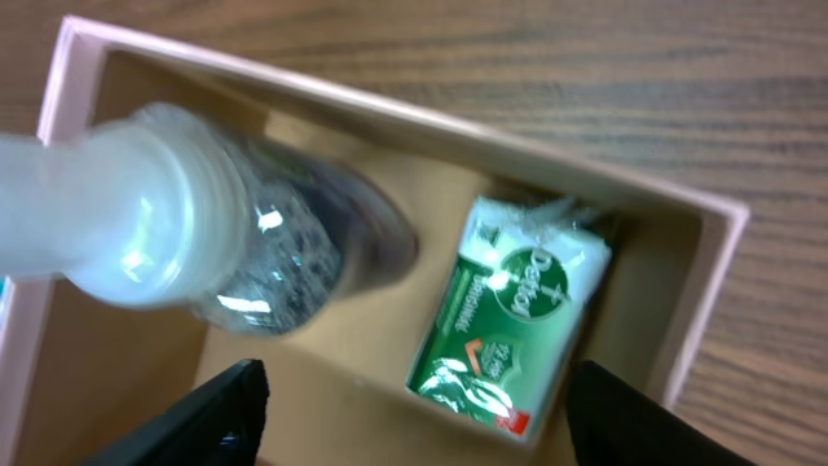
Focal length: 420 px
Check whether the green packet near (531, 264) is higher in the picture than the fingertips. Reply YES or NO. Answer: YES
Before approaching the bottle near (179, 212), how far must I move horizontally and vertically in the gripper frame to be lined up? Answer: left 5 centimeters, then up 4 centimeters
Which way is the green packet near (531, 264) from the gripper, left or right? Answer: right
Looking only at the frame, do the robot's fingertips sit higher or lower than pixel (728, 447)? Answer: higher
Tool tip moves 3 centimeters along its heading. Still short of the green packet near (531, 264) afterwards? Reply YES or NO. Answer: YES
